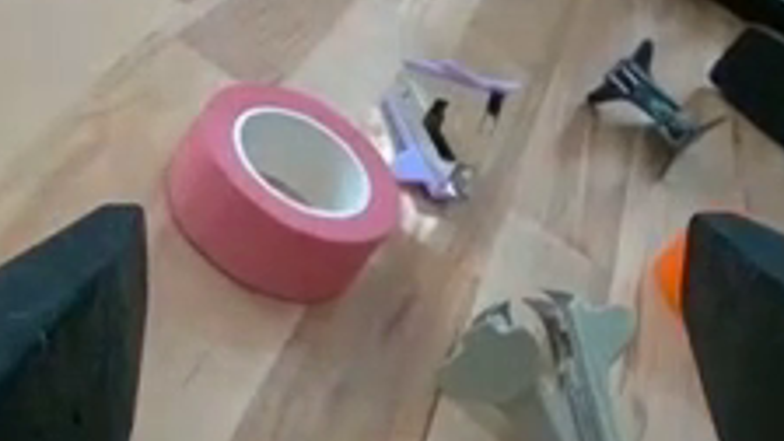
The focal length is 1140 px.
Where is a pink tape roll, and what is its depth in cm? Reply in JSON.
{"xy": [278, 183], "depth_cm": 32.4}
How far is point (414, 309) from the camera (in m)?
0.334
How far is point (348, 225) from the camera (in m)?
0.310
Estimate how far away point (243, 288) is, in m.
0.307
